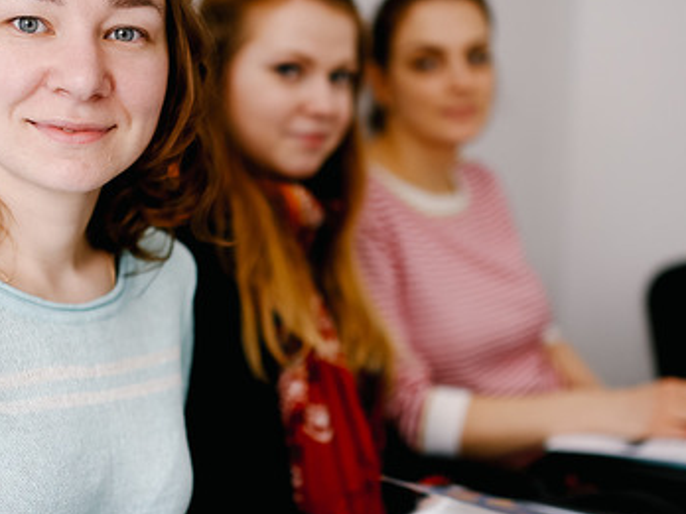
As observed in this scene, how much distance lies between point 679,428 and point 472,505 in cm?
54

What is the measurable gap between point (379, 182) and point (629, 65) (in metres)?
1.13

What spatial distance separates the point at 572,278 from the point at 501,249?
2.85ft

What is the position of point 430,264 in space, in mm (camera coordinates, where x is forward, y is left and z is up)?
(1968, -155, -15)

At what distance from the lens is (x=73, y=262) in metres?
1.10

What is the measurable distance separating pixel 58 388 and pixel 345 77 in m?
0.84

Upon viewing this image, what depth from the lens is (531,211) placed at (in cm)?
282

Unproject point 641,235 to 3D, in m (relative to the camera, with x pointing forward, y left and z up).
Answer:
(2.84, -0.76, 0.05)

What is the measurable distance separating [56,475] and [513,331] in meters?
1.26

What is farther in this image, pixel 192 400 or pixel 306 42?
pixel 306 42

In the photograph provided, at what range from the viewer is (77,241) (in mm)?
1096

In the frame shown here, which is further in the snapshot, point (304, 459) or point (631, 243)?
point (631, 243)

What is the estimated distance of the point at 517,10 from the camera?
8.58ft

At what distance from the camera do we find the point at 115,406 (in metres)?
1.04

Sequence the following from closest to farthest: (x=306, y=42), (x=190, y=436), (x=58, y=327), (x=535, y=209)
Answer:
(x=58, y=327)
(x=190, y=436)
(x=306, y=42)
(x=535, y=209)

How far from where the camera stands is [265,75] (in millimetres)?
1595

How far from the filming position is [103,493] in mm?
1008

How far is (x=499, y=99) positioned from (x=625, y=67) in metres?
0.42

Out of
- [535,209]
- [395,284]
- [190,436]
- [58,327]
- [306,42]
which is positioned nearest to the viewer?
[58,327]

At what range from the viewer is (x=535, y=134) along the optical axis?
2797 millimetres

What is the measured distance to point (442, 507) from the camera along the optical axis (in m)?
1.24

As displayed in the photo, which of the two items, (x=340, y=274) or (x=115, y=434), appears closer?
(x=115, y=434)

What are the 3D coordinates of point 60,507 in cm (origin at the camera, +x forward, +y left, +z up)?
(95, 25, -22)
